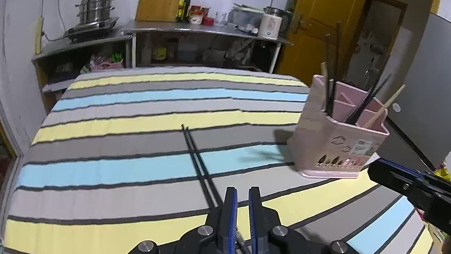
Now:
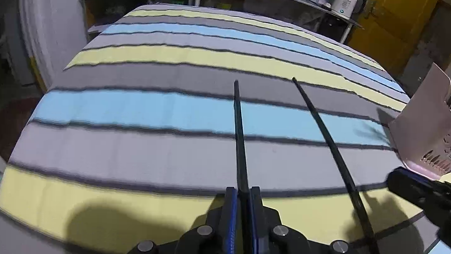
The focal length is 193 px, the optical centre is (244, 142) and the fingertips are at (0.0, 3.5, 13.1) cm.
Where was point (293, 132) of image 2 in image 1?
[180, 173]
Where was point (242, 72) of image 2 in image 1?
[148, 133]
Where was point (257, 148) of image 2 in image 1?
[153, 189]
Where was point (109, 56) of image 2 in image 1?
[60, 133]
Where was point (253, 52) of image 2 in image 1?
[159, 111]
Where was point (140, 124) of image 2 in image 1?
[84, 184]
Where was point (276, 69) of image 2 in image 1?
[175, 123]
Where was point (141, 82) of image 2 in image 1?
[82, 154]
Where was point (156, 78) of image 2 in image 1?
[91, 150]
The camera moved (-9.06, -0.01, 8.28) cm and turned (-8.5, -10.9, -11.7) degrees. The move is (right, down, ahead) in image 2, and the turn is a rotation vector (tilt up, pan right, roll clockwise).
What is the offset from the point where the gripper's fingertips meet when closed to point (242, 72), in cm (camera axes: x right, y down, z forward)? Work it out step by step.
In image 1: (148, 133)
Lens distortion: too large to triangulate
Estimated depth ≈ 22.6 cm
Right of the camera ≈ -0.3 cm
Down from the camera ≈ -8.5 cm
From the fingertips = (right, down, depth) - fingertips = (-0.3, -8.5, 22.6) - (0.0, 3.5, 13.1) = (-0.3, -12.0, 9.5) cm
Would the fingertips close on that exact spot? no
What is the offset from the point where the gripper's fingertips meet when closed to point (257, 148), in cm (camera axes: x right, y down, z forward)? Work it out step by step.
In image 1: (153, 189)
Lens distortion: too large to triangulate
Estimated depth ≈ 16.3 cm
Right of the camera = (x - centre x) · depth / focal length = (257 - 244) · 16.3 / 193 = 1.1 cm
Down from the camera = (y - centre y) · depth / focal length = (148 - 142) · 16.3 / 193 = 0.5 cm
From the fingertips = (right, down, depth) - fingertips = (1.1, 0.5, 16.3) - (0.0, 3.5, 13.1) = (1.1, -3.0, 3.2) cm
Would the fingertips close on that exact spot? no
